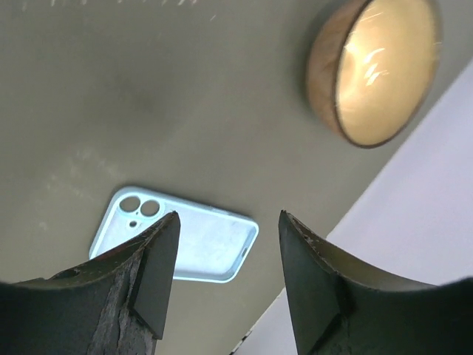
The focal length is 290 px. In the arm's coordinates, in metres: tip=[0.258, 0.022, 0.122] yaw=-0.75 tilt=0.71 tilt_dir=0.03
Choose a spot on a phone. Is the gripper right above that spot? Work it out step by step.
Phone: at (217, 238)
Going straight down, the gripper lands at: (160, 160)
Offset right in the image ≈ 0.051 m
Offset up in the image ≈ -0.092 m
Image right, in the arm's axes = (cos(yaw), sin(yaw)) = (cos(-0.75), sin(-0.75)) = (0.732, -0.682)
Image up, in the arm's axes = (-sin(yaw), cos(yaw)) = (0.682, 0.732)
Move = offset right * image right + offset up * image up = 0.051 * (0.732, -0.682) + (-0.092) * (0.682, 0.732) = (-0.025, -0.102) m
Target = tip + move = (0.258, 0.022) + (-0.025, -0.102) = (0.233, -0.080) m
Length of the move = sqrt((-0.025)^2 + (-0.102)^2) = 0.105 m
Lined up (within 0.02 m)? 0.105 >= 0.02, so no
